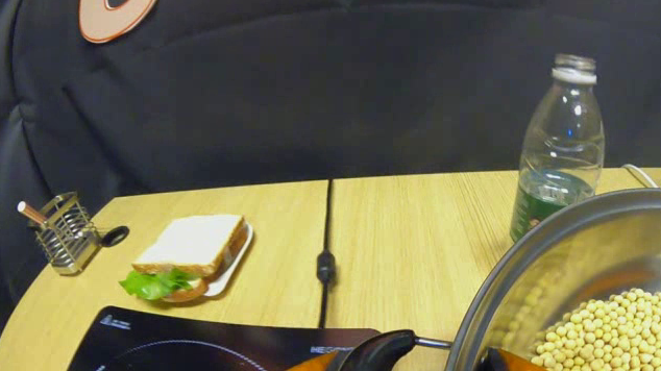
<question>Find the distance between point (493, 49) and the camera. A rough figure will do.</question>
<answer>41 cm</answer>
